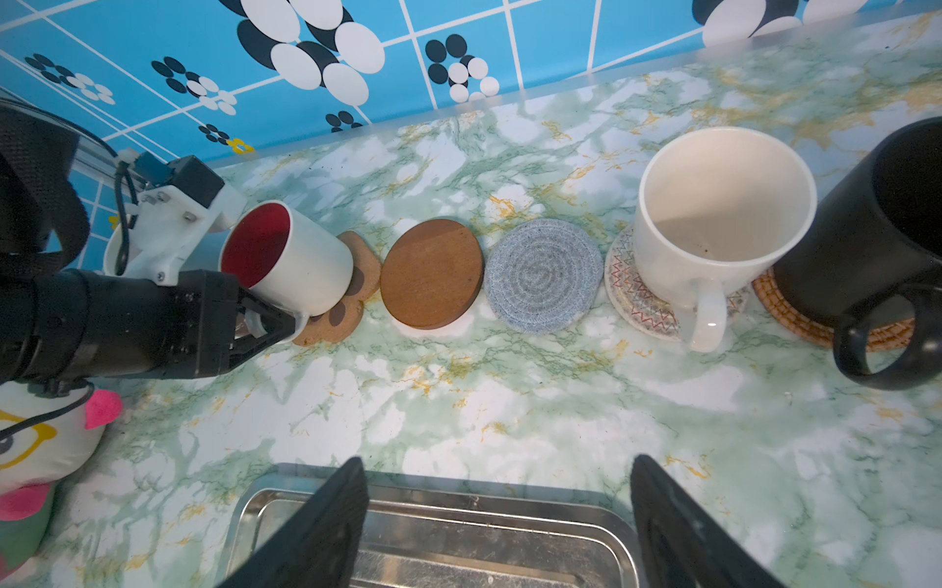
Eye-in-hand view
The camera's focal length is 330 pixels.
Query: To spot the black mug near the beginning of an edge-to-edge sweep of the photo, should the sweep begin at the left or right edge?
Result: right
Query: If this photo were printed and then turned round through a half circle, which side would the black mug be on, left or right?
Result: left
